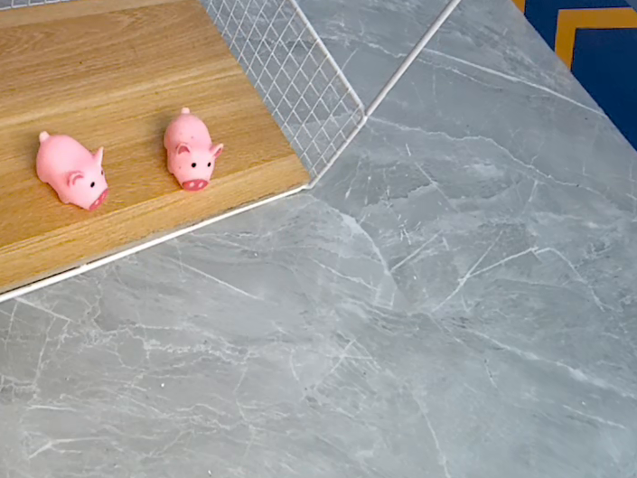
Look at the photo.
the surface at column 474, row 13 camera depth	71.9 cm
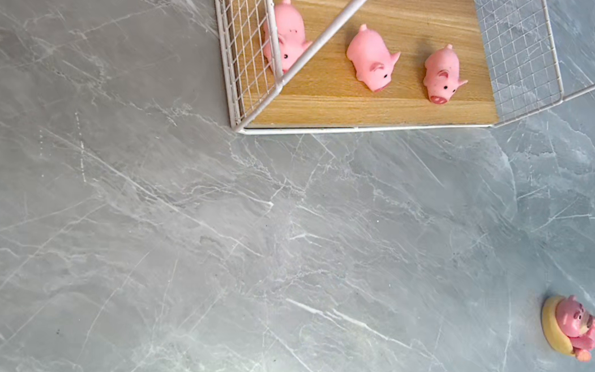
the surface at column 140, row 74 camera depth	26.1 cm
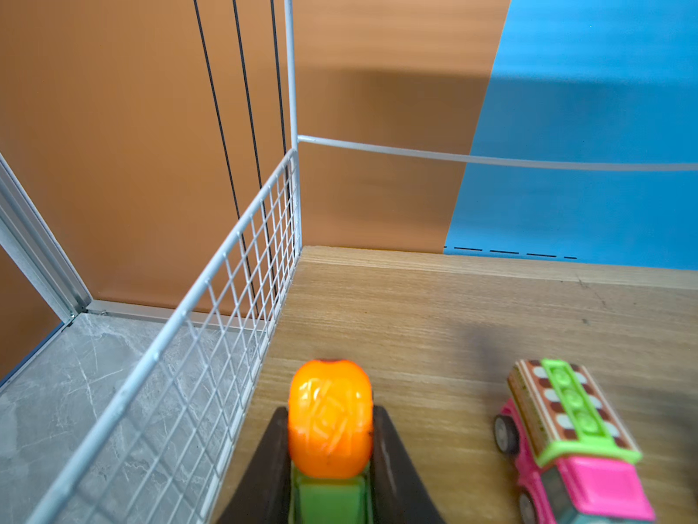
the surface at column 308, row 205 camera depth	37.4 cm
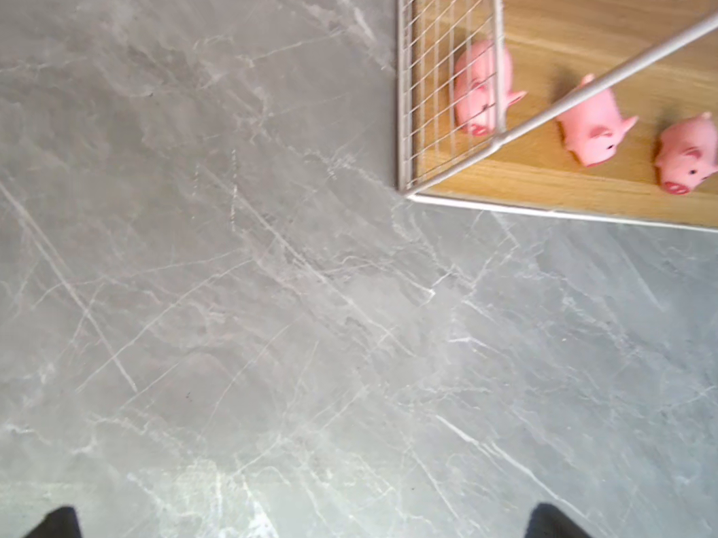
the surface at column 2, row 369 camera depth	18.6 cm
